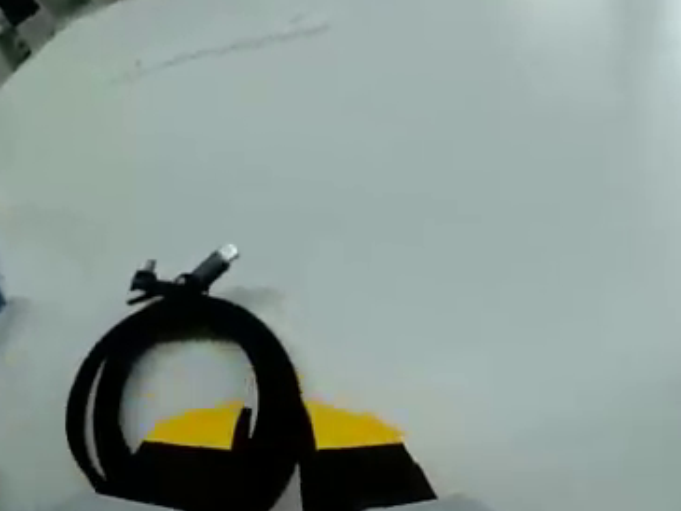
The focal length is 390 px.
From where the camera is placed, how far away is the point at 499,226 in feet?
0.605

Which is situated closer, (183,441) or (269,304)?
(183,441)

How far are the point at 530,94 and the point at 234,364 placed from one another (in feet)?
0.841

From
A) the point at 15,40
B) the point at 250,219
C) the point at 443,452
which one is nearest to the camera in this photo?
the point at 443,452

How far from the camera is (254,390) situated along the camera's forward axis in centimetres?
15.2

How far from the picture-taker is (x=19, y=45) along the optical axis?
7.410 feet

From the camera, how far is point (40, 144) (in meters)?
0.322

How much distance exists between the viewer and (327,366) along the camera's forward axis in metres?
0.156

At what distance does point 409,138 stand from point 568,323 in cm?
14.1

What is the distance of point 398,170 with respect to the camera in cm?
21.6

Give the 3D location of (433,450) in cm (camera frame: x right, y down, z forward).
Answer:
(3.7, 7.1, 13.0)

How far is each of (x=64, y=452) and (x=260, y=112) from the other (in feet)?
0.834

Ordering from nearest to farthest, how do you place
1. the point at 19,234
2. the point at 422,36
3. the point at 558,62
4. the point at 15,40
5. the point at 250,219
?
the point at 250,219
the point at 19,234
the point at 558,62
the point at 422,36
the point at 15,40

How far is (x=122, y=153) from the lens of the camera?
0.274 metres

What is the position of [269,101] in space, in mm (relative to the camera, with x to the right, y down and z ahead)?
(-51, -117, 280)

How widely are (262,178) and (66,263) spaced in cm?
14.0

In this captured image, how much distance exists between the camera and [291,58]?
1.051 feet

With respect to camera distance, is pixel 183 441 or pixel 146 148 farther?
pixel 146 148

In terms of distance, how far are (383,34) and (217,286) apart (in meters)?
0.281

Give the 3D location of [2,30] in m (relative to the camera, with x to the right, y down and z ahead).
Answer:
(-2.914, -1.987, 2.094)

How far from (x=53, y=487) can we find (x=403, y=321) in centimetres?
17.9

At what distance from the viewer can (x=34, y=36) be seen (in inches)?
81.14

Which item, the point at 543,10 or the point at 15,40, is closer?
the point at 543,10
